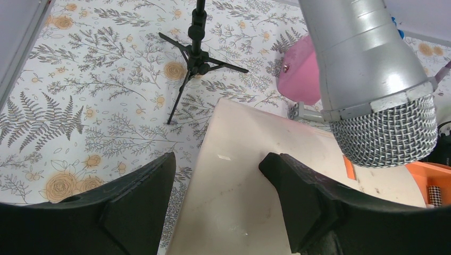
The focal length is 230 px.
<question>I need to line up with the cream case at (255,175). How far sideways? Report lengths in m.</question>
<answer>right 0.021 m</answer>
